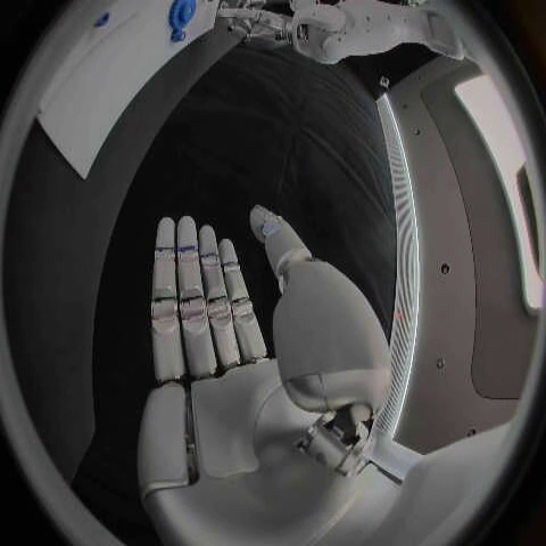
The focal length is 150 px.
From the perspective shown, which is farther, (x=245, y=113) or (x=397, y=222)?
(x=397, y=222)

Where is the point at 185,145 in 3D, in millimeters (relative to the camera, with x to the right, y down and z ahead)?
(-355, -437, 516)

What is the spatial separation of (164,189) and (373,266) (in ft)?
3.894

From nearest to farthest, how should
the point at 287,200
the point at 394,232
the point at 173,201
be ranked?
the point at 173,201
the point at 287,200
the point at 394,232

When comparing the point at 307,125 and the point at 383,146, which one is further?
the point at 383,146

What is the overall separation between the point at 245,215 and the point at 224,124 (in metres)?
0.410

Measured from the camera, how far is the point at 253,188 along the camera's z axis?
0.625 m

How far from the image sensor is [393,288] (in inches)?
37.97

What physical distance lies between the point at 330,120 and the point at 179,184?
3.823 ft

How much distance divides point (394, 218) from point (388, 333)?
2.723 ft

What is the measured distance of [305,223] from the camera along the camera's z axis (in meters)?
0.711

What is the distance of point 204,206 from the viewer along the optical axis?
0.536 meters

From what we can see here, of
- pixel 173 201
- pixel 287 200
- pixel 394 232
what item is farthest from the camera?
pixel 394 232

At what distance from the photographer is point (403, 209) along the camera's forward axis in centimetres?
110.8

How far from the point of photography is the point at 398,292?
94.1 cm

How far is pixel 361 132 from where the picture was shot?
1106 mm

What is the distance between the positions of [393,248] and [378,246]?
0.259m

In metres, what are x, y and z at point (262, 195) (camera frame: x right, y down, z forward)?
(-0.028, -0.270, 0.639)

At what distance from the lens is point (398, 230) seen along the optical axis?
3.485 ft

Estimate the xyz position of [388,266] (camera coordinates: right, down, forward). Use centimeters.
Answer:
(91.4, -3.3, 96.3)

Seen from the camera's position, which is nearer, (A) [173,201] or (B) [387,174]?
(A) [173,201]

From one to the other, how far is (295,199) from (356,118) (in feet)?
4.365

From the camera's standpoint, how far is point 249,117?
654 millimetres
